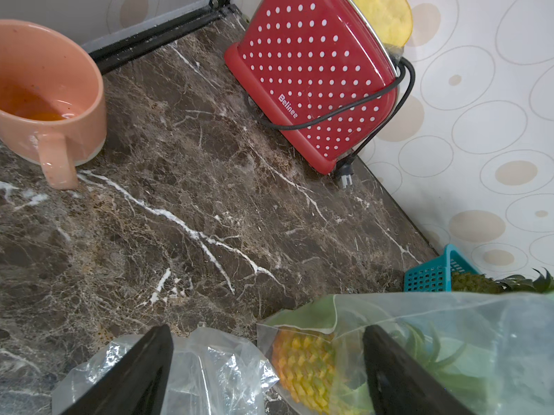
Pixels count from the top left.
How much is the distance from point column 85, row 25 to point column 154, row 291? Use inches. -> 14.1
How much is the distance from point column 538, row 180 to point column 8, row 145? Use inches. -> 31.8
How much is the distance from point column 373, row 59 to point column 120, row 227? Use inches. -> 15.0
what depth is point column 8, row 145 at
Use inches. -> 7.8
checking depth order, point column 154, row 291 or point column 538, row 180 nearer the camera? -> point column 154, row 291
Point column 85, row 25 and point column 209, row 35: which is further from the camera? -> point column 209, row 35
Guess how far point column 373, row 59 is from the lens. Use inches. -> 12.7
